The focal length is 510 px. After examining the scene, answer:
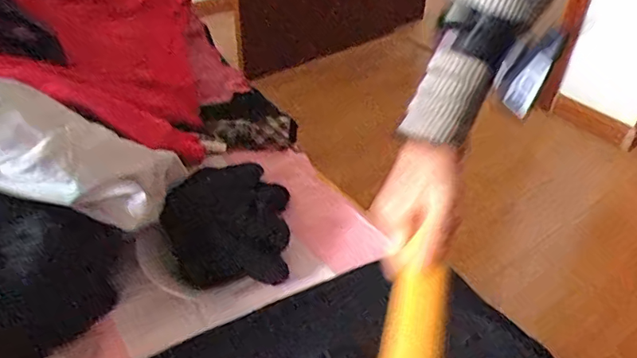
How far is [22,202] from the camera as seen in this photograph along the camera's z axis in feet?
1.715

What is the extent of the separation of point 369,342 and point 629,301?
41.00 inches

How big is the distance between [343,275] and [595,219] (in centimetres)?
112.2

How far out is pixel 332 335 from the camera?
559 millimetres

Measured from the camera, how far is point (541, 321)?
1.100 m

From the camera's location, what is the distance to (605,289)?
131.2 cm

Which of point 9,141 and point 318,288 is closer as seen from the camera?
point 9,141

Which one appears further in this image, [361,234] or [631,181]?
[631,181]

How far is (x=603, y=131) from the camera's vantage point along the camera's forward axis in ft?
5.316

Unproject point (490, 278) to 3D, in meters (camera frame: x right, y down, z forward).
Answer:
(0.419, 0.242, 1.245)

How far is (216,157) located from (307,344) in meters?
0.342

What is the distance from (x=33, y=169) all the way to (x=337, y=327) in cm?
35.1

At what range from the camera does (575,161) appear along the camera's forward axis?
1586 mm

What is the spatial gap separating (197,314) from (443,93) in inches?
14.20

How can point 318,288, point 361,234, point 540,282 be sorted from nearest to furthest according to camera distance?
point 318,288 → point 361,234 → point 540,282

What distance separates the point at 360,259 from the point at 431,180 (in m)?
0.271

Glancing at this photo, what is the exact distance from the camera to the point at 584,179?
1.561 metres

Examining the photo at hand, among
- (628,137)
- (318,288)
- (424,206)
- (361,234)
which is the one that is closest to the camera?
(424,206)

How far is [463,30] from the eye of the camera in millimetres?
406

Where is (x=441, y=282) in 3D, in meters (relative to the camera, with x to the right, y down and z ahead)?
(0.094, 0.079, 0.391)

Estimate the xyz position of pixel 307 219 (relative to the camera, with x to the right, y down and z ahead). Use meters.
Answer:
(-0.015, 0.056, 0.710)

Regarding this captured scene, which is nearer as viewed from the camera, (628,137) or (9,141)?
(9,141)

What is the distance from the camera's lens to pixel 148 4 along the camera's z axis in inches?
42.00
